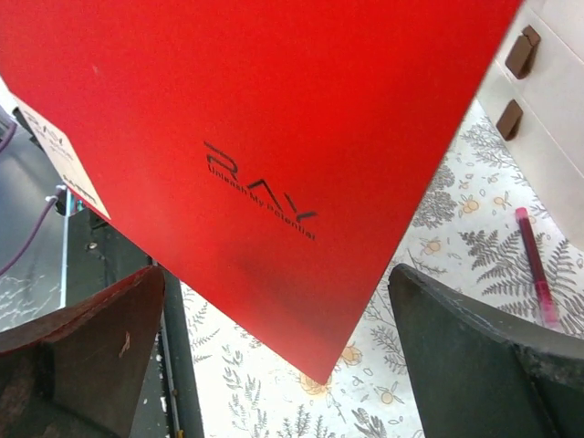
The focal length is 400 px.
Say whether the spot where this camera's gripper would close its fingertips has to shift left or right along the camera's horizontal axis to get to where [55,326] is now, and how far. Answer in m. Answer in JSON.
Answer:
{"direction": "left", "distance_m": 0.046}

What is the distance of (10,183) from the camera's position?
0.679 meters

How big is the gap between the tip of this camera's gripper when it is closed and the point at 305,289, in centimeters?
1.3

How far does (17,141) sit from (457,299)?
0.887 m

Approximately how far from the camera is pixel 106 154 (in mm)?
183

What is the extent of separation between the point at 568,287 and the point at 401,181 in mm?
339

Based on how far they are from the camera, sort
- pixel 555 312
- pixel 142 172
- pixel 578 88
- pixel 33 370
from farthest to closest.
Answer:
1. pixel 555 312
2. pixel 578 88
3. pixel 142 172
4. pixel 33 370

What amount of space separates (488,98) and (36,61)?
1.408ft

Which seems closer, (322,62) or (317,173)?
(322,62)

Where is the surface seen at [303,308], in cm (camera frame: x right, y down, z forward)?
(0.4, 3.6, 15.8)

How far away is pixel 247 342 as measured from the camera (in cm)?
39.5

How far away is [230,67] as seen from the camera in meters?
0.089

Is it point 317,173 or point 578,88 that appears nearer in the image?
point 317,173

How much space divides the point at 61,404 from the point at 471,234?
38.1 centimetres

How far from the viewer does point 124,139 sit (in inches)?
6.15

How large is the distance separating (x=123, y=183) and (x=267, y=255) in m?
0.097

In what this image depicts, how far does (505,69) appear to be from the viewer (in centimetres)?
38.0

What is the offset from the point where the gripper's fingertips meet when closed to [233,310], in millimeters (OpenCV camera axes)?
(-27, 32, 73)

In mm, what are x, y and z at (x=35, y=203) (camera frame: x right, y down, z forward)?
(-419, -26, 625)

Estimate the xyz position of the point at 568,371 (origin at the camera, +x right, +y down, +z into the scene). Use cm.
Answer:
(4.0, 2.2, 5.8)

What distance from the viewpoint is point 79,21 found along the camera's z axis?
4.82 inches

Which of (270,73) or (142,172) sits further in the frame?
(142,172)

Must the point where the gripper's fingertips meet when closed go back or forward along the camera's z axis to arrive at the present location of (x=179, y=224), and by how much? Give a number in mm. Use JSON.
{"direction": "forward", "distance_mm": 33}

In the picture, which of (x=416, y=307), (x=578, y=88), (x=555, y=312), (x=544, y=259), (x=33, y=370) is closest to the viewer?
(x=33, y=370)

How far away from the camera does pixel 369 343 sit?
35.9 centimetres

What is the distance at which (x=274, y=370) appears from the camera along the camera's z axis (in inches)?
14.60
